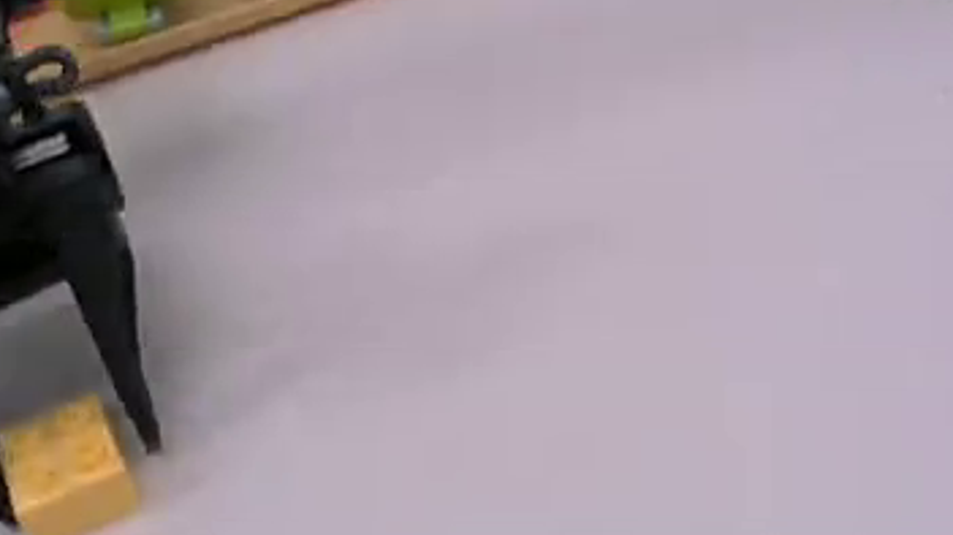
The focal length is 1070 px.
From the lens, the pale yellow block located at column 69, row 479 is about 31 cm away.
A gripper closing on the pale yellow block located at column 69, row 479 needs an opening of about 3 cm.
